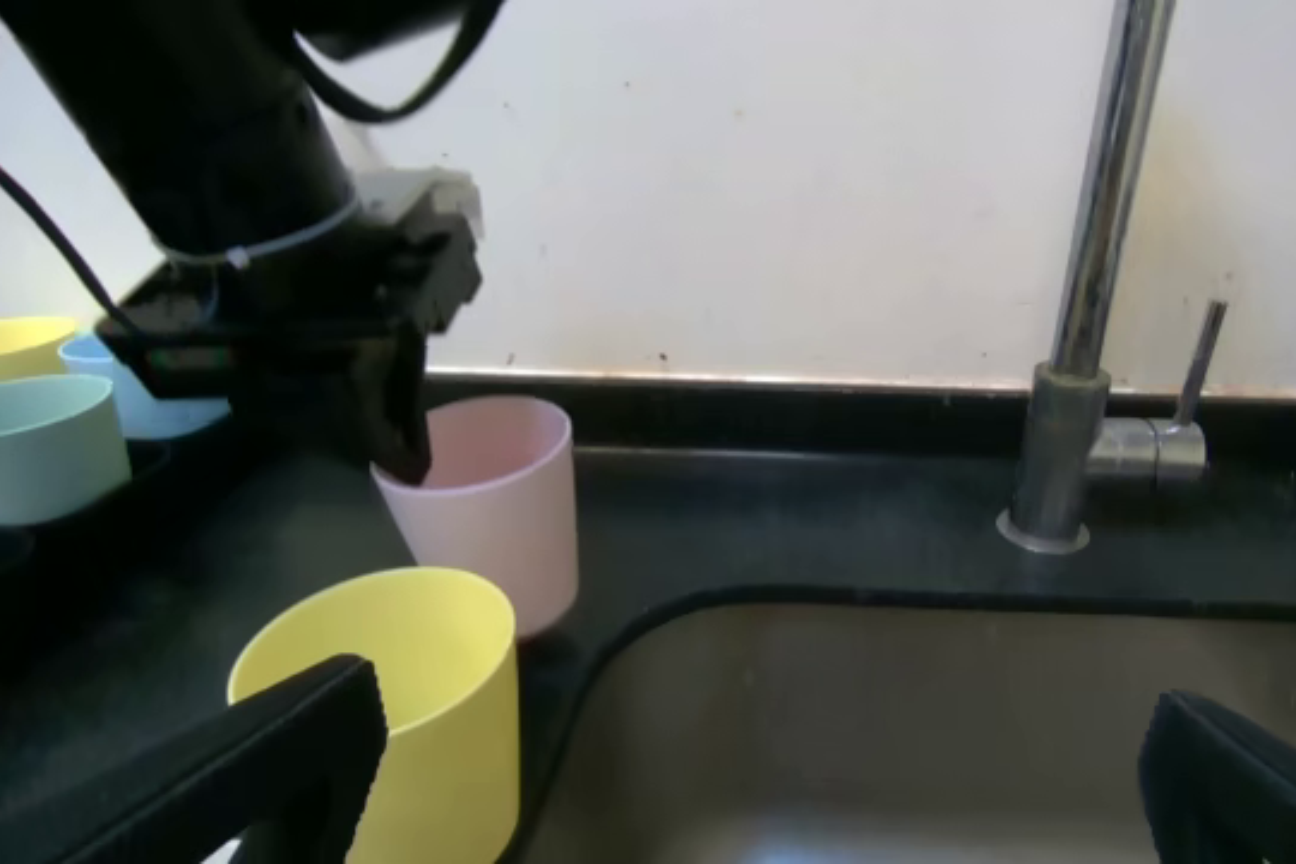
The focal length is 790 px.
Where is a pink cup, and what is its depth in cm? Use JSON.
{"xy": [486, 517], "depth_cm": 28.6}
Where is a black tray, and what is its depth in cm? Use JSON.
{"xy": [70, 555], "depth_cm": 35.4}
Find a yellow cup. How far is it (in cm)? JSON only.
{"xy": [421, 620], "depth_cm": 26.2}
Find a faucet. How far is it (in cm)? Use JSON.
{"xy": [1083, 447], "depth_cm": 38.6}
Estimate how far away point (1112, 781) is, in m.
0.345
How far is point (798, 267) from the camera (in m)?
0.467
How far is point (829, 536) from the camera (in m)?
0.422
